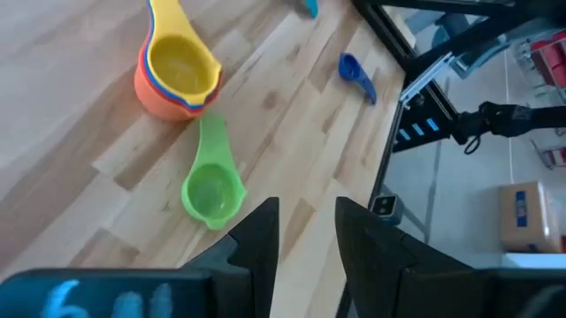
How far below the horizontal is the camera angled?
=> 50°
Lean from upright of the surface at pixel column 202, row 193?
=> 86°
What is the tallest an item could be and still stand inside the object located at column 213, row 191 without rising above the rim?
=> 2.0cm
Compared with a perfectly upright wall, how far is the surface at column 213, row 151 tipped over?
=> 70°
